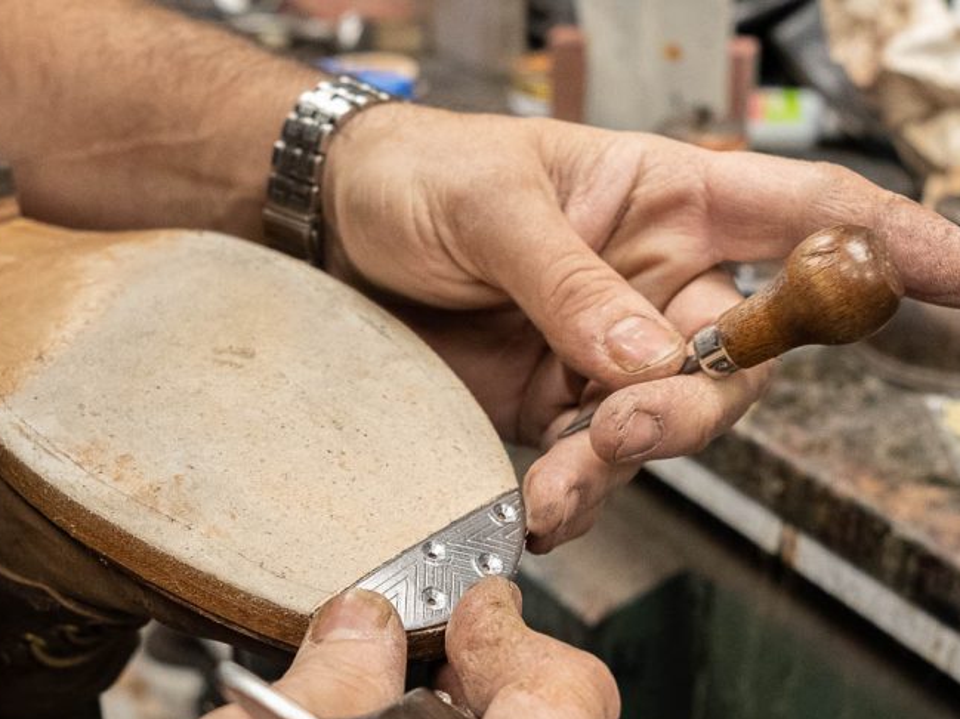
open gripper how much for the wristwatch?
Around 17 mm, I'd say.

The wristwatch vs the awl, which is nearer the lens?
The awl is closer.

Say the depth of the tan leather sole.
511 mm from the camera.

